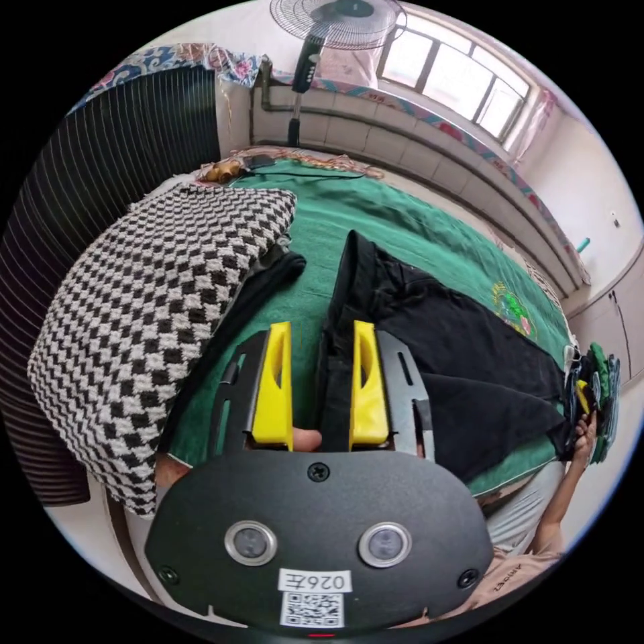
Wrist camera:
Operator: Tell me the distance from the viewpoint to the spot at (328, 196).
Robot: Roughly 564 millimetres.
Operator: For this image, determine the depth of the spot at (276, 298).
Robot: Roughly 396 millimetres.
Operator: which of the spot at (382, 206) and the spot at (262, 224) does the camera see from farther away
Robot: The spot at (382, 206).
